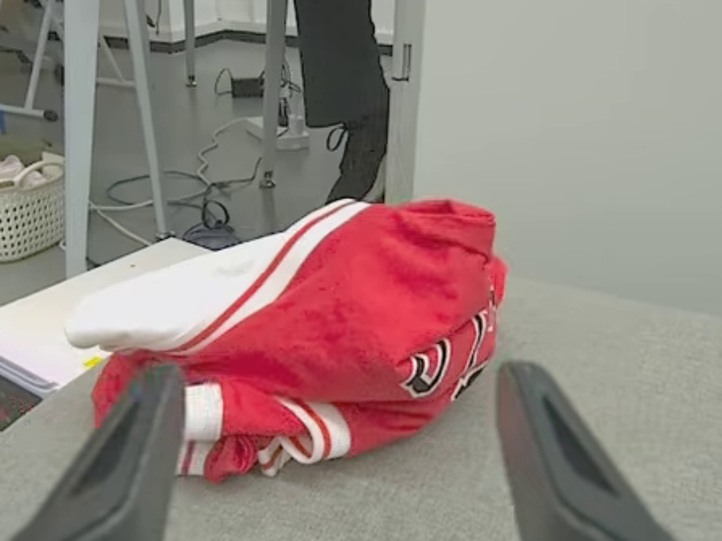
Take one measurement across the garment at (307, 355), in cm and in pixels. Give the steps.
Actual size ≈ 10.0 cm
Endpoints: (264, 237), (345, 457)
Apparent size = √((345 - 264)² + (457 - 237)²) = 234 px
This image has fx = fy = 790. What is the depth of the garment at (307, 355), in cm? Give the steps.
Depth = focal length · actual size / apparent size = 790 · 10.0 / 234 = 33.8 cm
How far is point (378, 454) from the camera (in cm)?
34.6
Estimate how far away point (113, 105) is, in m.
2.395
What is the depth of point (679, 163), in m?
0.665
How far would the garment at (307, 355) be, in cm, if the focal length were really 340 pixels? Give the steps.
Depth = focal length · actual size / apparent size = 340 · 10.0 / 234 = 14.5 cm
